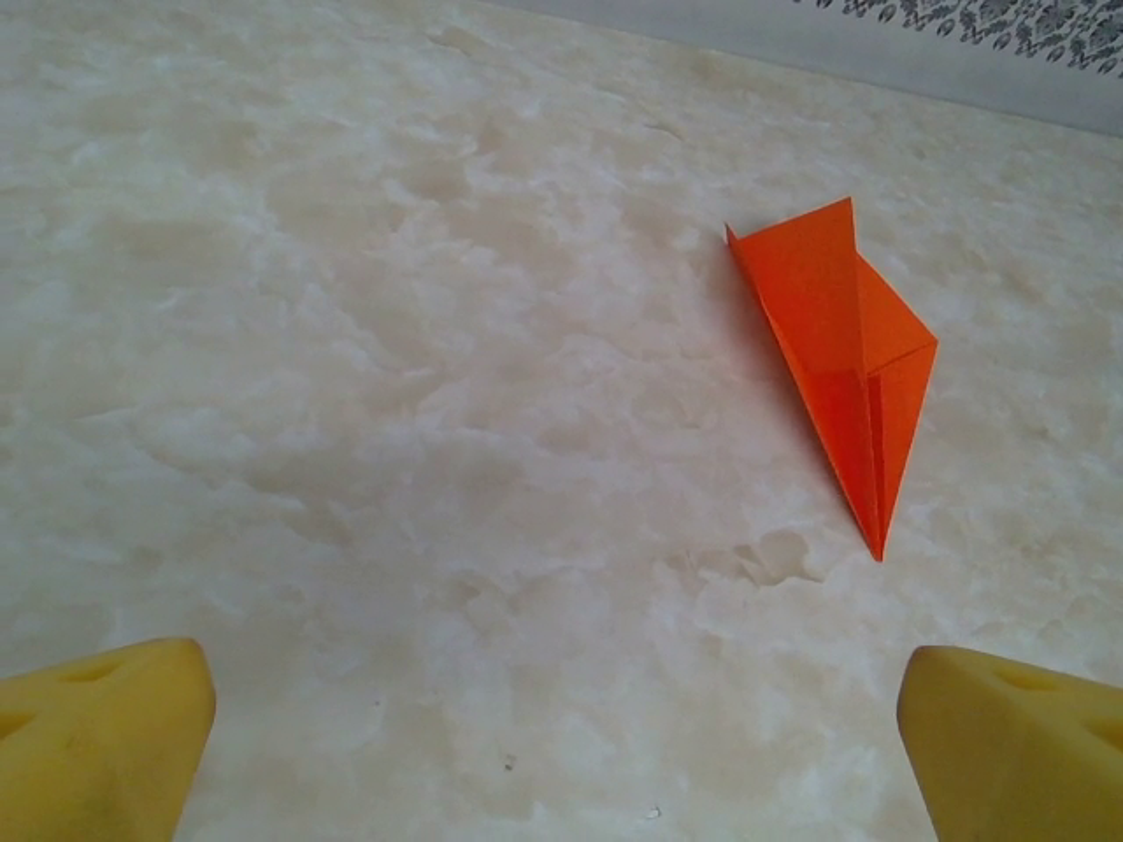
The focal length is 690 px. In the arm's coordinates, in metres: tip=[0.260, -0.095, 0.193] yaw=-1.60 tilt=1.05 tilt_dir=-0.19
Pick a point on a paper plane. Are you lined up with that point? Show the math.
Paper plane: pixel (860, 351)
Going straight down, the gripper lands at: (414, 794)
Offset right in the image ≈ 0.201 m
Offset up in the image ≈ 0.206 m
Image right, in the arm's axes = (cos(yaw), sin(yaw)) = (cos(-1.60), sin(-1.60)) = (-0.029, -1.000)
Image up, in the arm's axes = (-sin(yaw), cos(yaw)) = (1.000, -0.029)
Move = offset right × image right + offset up × image up = 0.201 × (-0.029, -1.000) + 0.206 × (1.000, -0.029) = (0.200, -0.207) m
Target = tip + move = (0.260, -0.095) + (0.200, -0.207) = (0.460, -0.302) m
Distance to move = √(0.200² + (-0.207)²) = 0.288 m
Lined up (within 0.02 m)? 0.288 ≥ 0.02, so no
